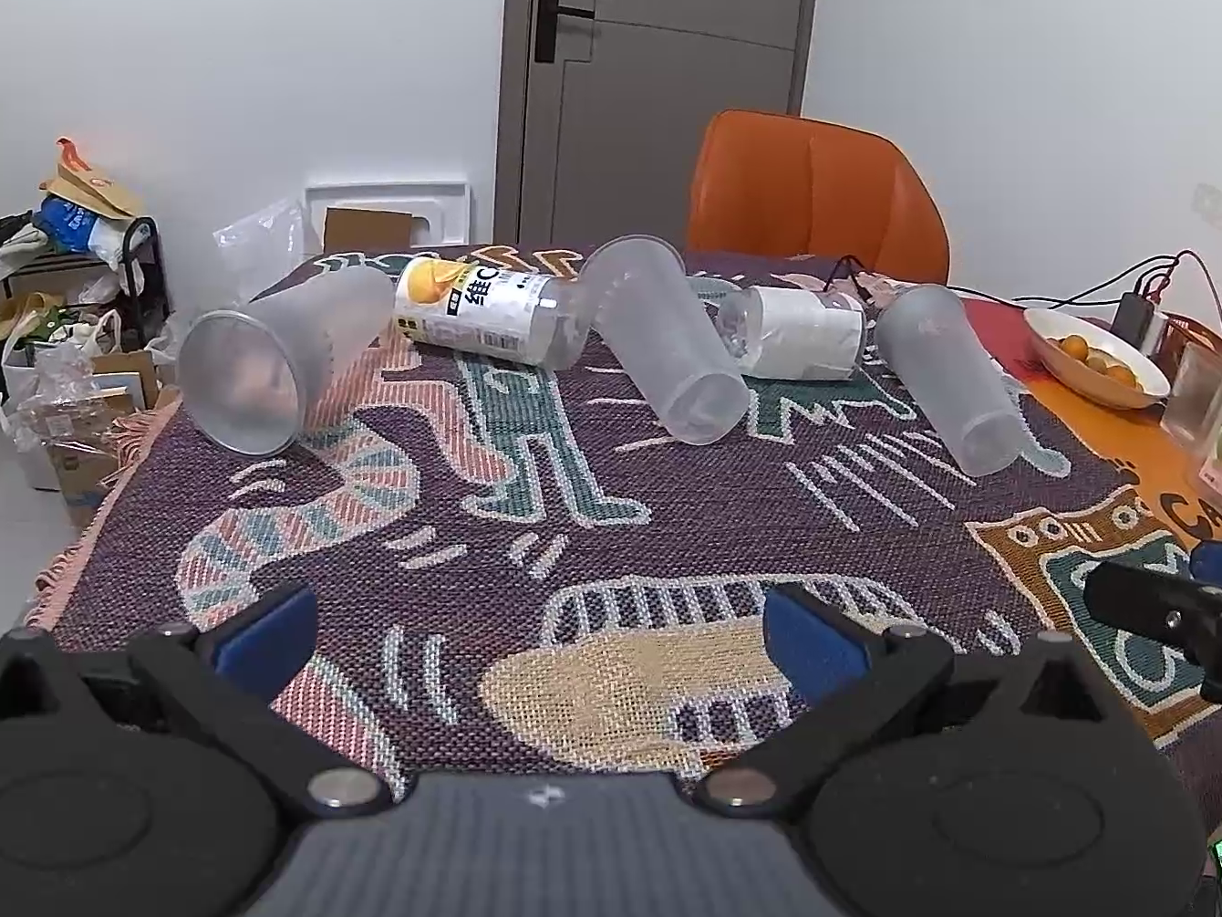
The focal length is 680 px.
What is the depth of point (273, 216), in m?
1.587
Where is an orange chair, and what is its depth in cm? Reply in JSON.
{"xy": [816, 198], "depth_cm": 97.1}
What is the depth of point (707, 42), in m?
1.626
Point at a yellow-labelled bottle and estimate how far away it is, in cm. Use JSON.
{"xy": [488, 312], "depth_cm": 44.1}
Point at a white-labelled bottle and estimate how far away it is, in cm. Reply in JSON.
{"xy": [798, 332], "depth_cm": 45.2}
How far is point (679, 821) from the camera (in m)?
0.054
